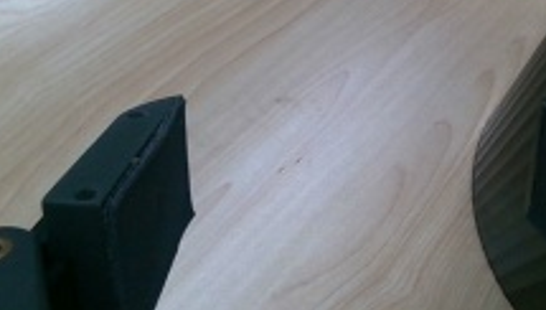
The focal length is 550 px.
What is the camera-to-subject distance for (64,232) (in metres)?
0.073

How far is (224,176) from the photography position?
0.298 m

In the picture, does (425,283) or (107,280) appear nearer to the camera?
(107,280)

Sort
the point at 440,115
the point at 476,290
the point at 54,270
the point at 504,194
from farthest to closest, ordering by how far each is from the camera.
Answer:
the point at 440,115 > the point at 476,290 > the point at 504,194 > the point at 54,270

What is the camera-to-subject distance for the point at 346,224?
290 millimetres

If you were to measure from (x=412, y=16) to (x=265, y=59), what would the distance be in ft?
0.334

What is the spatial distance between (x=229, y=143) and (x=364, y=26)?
0.380 ft

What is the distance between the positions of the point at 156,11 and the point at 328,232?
17.1cm

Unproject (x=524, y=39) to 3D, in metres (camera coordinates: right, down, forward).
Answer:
(0.164, -0.075, 0.343)

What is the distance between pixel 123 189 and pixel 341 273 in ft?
0.717

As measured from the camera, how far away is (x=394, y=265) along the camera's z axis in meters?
0.283

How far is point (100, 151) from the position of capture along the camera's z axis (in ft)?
0.277

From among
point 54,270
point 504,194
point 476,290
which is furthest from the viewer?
point 476,290

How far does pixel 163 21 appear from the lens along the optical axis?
33.6 centimetres

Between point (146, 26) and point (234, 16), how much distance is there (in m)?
0.054

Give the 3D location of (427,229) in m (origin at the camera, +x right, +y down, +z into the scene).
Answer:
(0.082, 0.039, 0.291)

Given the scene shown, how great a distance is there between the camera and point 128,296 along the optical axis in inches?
3.08

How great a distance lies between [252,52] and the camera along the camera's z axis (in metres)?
0.330

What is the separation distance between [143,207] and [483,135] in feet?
0.845

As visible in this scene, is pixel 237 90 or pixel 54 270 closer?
pixel 54 270

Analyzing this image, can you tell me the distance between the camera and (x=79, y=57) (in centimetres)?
32.3

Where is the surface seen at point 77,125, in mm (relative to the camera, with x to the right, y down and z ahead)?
(-105, -16, 306)

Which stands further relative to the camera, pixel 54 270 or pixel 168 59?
pixel 168 59
